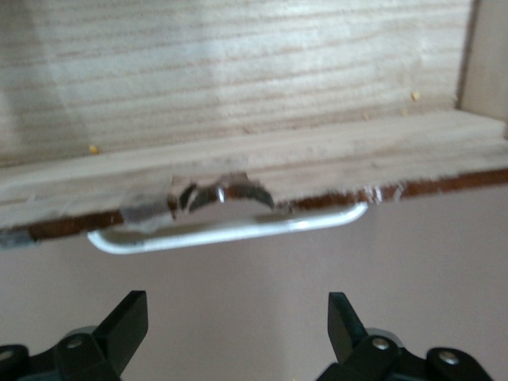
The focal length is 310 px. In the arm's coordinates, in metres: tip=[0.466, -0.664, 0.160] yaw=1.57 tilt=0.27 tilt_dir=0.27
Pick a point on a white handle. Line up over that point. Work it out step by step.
White handle: at (230, 232)
Where the gripper would land: (234, 226)
Offset right in the image ≈ -0.004 m
Offset up in the image ≈ -0.005 m
Image right, in the arm's axes = (cos(yaw), sin(yaw)) = (cos(1.57), sin(1.57)) = (0.001, 1.000)
Image up, in the arm's axes = (-sin(yaw), cos(yaw)) = (-1.000, 0.001)
Move = offset right × image right + offset up × image up = -0.004 × (0.001, 1.000) + (-0.005) × (-1.000, 0.001) = (0.005, -0.004) m
New position = tip + move = (0.466, -0.664) + (0.005, -0.004) = (0.471, -0.668) m
Length of the move = √(0.005² + (-0.004)²) = 0.006 m
Lined up before the move (within 0.02 m)? 0.006 < 0.02, so yes
